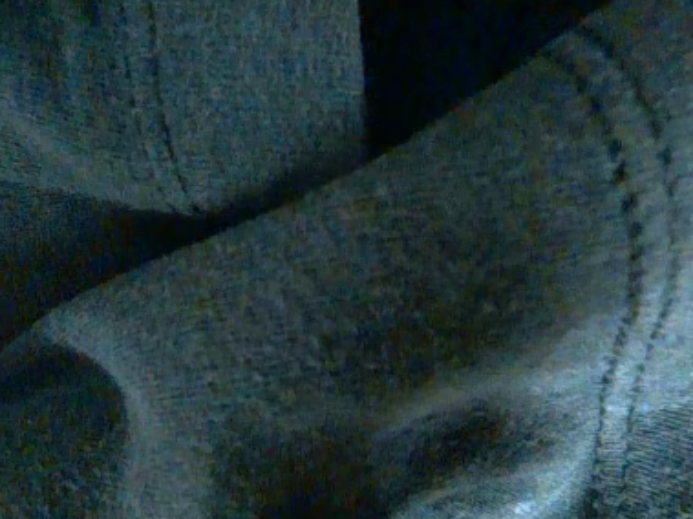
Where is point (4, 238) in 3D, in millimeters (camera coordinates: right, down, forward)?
(-50, -3, 85)

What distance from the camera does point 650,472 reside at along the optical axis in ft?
0.267

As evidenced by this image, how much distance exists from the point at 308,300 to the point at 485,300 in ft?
0.067

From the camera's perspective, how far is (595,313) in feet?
0.225

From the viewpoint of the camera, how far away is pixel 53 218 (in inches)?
3.27

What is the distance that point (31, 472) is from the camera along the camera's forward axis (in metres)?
0.077

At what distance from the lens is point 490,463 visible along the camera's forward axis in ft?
0.251

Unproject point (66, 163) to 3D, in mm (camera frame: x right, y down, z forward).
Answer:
(-38, -13, 78)

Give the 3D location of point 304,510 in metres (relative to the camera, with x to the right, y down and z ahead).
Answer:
(-0.005, 0.032, 0.074)

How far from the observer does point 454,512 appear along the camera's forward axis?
0.079 metres

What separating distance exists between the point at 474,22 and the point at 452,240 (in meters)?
0.029

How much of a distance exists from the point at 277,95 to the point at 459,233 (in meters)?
0.028

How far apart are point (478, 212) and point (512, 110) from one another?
12 millimetres

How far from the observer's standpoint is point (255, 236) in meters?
0.072

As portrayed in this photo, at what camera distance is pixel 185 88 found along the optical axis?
0.240 ft

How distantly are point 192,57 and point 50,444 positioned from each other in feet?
0.179

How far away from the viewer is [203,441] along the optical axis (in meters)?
0.073

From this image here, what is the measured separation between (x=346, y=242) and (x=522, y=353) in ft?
0.080
